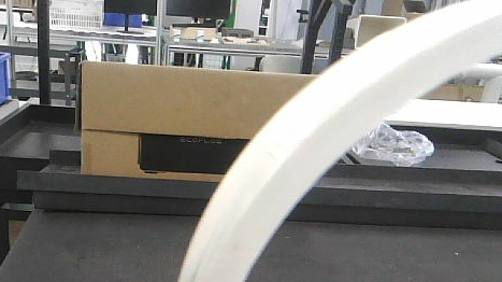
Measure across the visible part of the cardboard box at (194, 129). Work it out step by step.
True size ~ 20.8 cm
Endpoints: (191, 179), (198, 69)
Size in the image = sqrt((198 - 191)**2 + (179 - 69)**2) = 110 px
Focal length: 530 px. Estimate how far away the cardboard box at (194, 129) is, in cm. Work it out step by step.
Depth = focal length * true size / size in the image = 530 * 20.8 / 110 = 100.2 cm
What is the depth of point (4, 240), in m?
1.540
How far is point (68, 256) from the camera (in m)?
0.871
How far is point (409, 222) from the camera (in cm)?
106.5
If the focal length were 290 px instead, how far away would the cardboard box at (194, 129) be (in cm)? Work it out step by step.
Depth = focal length * true size / size in the image = 290 * 20.8 / 110 = 54.8 cm
